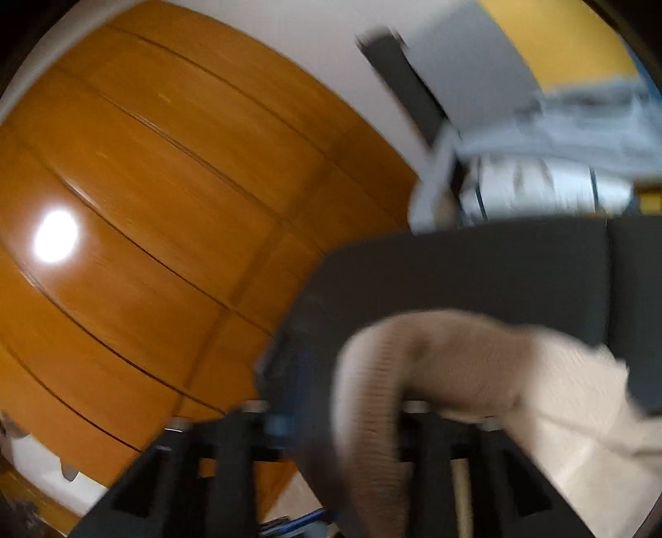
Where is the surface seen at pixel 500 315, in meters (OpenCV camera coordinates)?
(0.214, 0.033, 0.267)

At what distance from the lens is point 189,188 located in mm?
761

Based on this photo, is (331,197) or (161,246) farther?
(331,197)

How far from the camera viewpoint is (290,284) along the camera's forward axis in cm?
97.1

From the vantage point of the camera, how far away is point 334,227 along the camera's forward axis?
41.70 inches

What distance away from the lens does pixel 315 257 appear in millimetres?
1020

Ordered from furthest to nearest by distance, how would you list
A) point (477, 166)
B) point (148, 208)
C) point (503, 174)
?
1. point (148, 208)
2. point (477, 166)
3. point (503, 174)

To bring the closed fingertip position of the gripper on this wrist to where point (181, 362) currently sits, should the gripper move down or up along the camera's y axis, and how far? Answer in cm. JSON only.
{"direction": "down", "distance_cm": 23.1}

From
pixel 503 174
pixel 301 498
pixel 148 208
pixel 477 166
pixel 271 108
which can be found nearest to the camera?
pixel 503 174

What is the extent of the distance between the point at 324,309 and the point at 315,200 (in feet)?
1.852

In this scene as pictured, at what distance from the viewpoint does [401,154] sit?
1.251m

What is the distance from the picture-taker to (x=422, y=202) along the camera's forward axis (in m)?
0.606

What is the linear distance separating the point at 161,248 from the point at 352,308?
68.0 cm

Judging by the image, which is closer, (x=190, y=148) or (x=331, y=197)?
(x=190, y=148)

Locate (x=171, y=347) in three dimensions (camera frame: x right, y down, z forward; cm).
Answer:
(-56.7, 21.0, 76.7)

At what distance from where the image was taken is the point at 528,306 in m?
0.238

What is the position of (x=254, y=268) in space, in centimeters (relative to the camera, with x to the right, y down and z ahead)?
(-27.6, -7.4, 90.1)

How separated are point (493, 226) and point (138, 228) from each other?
99.5 cm

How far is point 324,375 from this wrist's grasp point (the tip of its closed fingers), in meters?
0.374

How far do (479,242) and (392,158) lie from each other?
3.571 ft

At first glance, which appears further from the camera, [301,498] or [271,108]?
[301,498]

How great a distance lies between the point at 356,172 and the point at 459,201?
629 millimetres

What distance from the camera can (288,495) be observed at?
114.4 cm

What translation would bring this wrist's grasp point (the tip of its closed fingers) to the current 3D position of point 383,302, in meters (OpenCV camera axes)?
(0.099, -0.012, 0.344)

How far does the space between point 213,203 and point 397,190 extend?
92.1cm

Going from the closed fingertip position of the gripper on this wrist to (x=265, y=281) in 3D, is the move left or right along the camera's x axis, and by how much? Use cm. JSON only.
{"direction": "left", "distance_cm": 24.1}

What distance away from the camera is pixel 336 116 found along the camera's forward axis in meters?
1.043
